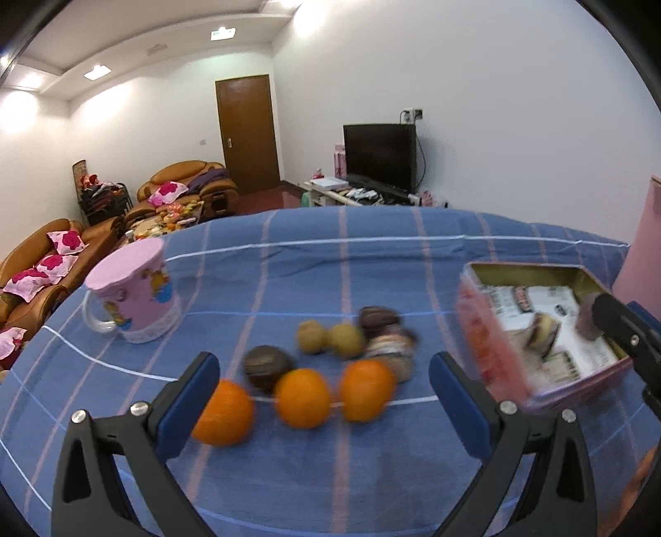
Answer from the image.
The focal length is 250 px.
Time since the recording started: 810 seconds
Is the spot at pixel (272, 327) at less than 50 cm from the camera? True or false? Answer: True.
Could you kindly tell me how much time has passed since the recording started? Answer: 810 seconds
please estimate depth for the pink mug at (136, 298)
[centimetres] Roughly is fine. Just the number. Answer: 19
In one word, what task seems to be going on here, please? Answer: Grasping
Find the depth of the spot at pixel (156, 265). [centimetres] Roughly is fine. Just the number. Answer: 21
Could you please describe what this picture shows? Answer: A two-jawed gripper is held over a cloth-covered surface with a mug, some fruit-like items and an open box, in a room with sofas and a television.
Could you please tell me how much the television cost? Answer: I'm sorry, but I can't tell its price from the photo.
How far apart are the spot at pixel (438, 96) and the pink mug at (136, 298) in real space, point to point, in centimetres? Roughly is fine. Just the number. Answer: 165
